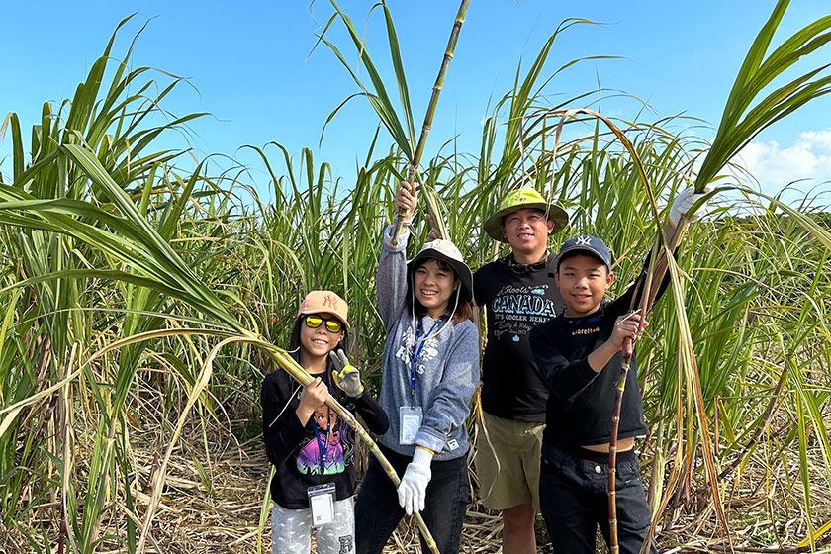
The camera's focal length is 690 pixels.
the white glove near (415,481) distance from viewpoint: 2.31m
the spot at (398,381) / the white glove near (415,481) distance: 0.43m
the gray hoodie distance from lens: 2.56m
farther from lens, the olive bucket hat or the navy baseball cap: the olive bucket hat
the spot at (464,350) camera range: 2.57m
